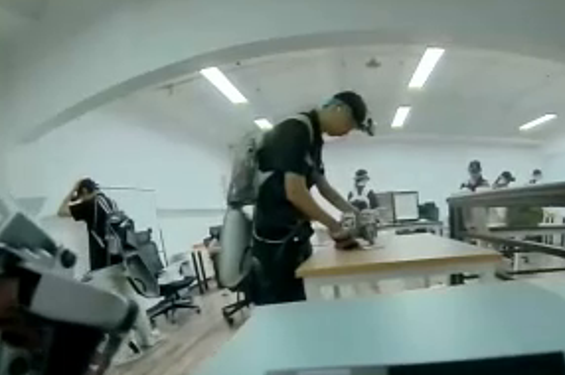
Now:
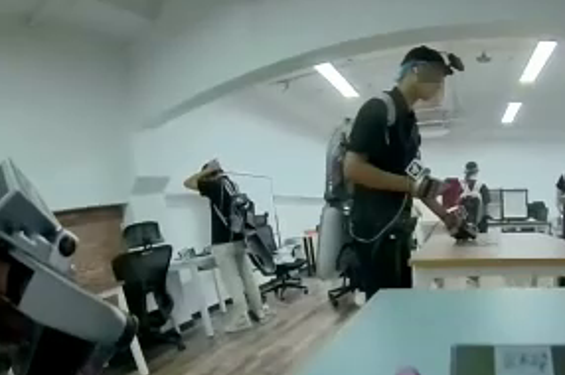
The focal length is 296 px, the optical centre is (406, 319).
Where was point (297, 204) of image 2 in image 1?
[183, 216]
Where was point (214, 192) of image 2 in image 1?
[88, 214]
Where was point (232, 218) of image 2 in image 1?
[108, 239]
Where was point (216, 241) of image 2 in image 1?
[94, 266]
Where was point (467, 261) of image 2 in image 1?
[357, 267]
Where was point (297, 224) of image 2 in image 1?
[184, 238]
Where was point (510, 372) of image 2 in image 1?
out of view
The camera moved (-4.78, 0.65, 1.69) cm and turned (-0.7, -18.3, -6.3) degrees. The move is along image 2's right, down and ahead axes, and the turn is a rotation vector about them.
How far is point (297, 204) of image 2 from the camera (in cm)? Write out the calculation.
In image 1: (183, 216)
Lens distortion: too large to triangulate
Estimated depth ≈ 497.7 cm
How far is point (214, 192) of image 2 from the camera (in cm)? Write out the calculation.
In image 1: (88, 214)
Lens distortion: too large to triangulate
Estimated depth ≈ 246.2 cm
